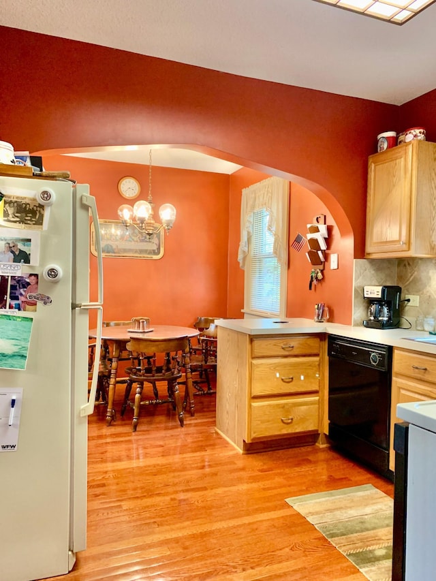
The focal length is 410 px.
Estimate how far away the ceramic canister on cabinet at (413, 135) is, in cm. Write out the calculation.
Edge pixels: (404, 136), (425, 133)
Real span: about 15.2 cm
Apparent span = sqrt((425 - 404)^2 + (136 - 133)^2) = 21 px
Depth = focal length * real span / apparent span = 410 * 15.2 / 21 = 296.8 cm
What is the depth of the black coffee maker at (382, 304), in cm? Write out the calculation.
Edge pixels: (382, 285), (382, 329)
Real span: about 33.2 cm
Apparent span = 329 - 285 = 44 px
Depth = focal length * real span / apparent span = 410 * 33.2 / 44 = 309.4 cm
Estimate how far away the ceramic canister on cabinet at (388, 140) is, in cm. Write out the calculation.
Edge pixels: (384, 132), (384, 151)
Real span: about 15.0 cm
Apparent span = 151 - 132 = 19 px
Depth = focal length * real span / apparent span = 410 * 15.0 / 19 = 323.7 cm
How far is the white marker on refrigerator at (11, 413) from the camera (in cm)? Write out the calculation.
Edge pixels: (13, 396), (10, 426)
Real span: about 12.0 cm
Apparent span = sqrt((13 - 10)^2 + (426 - 396)^2) = 30 px
Depth = focal length * real span / apparent span = 410 * 12.0 / 30 = 164.0 cm
